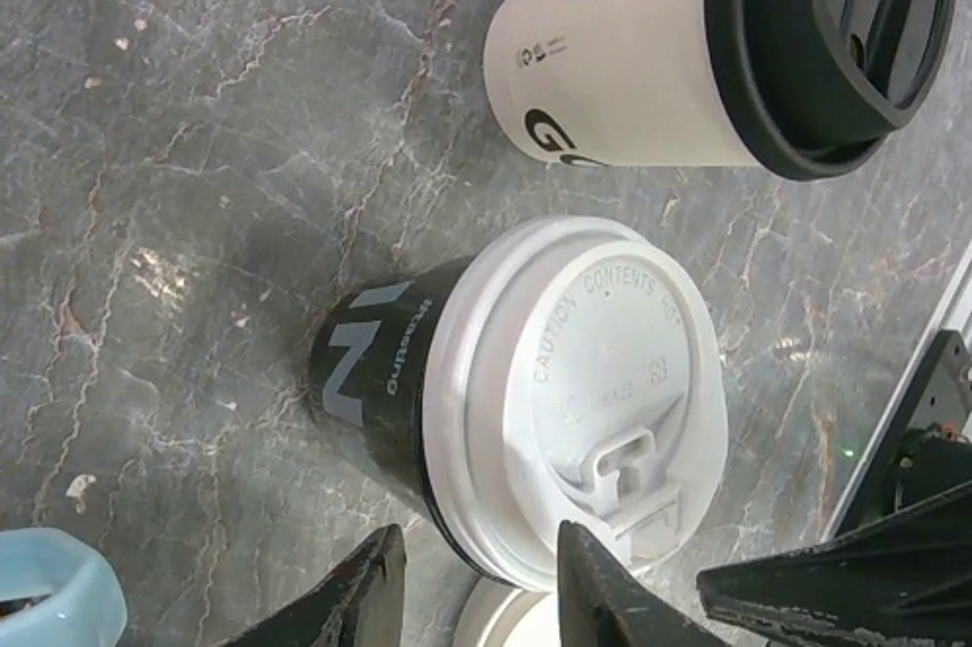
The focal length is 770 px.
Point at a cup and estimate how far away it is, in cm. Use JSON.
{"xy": [785, 71], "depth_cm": 17.7}
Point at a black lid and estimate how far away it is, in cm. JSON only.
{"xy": [824, 55], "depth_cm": 16.9}
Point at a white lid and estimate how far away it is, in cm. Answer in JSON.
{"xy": [574, 388], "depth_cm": 16.6}
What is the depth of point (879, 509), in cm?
46.4
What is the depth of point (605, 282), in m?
0.168
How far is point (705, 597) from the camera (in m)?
0.167
